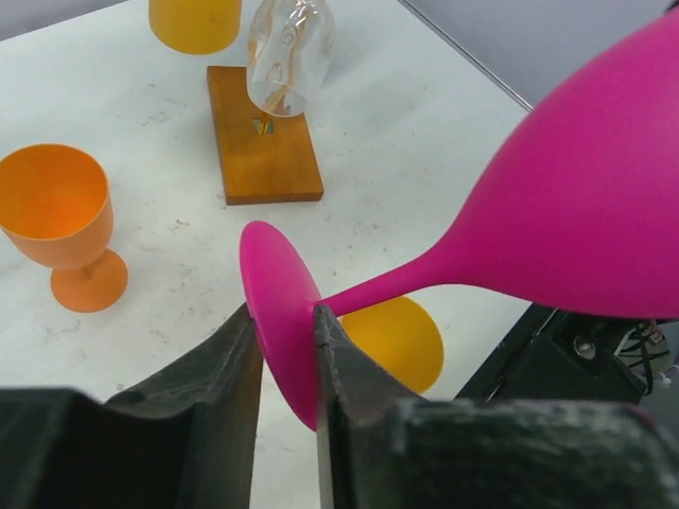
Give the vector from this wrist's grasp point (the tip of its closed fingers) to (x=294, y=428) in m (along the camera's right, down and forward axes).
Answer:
(-0.029, 0.155, 0.305)

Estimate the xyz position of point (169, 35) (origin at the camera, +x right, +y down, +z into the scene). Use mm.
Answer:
(-146, -188, 384)

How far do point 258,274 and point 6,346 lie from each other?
0.406 meters

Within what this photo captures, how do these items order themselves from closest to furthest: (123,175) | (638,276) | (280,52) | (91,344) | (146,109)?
(638,276) < (280,52) < (91,344) < (123,175) < (146,109)

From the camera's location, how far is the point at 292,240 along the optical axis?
0.550 m

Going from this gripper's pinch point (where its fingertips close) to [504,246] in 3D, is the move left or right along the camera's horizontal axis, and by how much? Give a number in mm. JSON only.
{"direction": "right", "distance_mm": 62}

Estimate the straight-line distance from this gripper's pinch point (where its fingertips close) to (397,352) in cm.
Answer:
25.4

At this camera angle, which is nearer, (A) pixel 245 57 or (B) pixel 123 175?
(B) pixel 123 175

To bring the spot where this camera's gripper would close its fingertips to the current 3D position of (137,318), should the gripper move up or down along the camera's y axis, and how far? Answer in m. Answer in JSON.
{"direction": "down", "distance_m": 0.047}

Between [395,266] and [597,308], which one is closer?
[597,308]

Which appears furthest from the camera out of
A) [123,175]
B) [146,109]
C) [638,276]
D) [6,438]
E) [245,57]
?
[245,57]

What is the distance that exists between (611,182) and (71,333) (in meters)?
0.464

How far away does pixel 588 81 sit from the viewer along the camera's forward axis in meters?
0.122

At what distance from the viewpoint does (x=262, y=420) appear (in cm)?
44.7

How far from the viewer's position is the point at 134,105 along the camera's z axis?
22.47 inches

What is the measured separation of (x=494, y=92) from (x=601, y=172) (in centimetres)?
75.3

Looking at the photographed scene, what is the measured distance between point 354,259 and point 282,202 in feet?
0.374

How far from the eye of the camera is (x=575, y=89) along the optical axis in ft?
0.404

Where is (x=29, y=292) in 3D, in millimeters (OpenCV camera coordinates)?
(-311, 38, 434)

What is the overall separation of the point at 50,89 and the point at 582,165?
627 mm

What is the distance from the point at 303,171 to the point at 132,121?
225 mm

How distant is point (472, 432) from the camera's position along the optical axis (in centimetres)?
3.2

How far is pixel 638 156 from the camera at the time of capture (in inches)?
4.37

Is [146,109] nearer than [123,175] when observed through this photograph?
No

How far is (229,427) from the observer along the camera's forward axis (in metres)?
0.076

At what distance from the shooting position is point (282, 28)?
350 millimetres

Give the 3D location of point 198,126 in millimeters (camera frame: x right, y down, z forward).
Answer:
(-183, -166, 585)
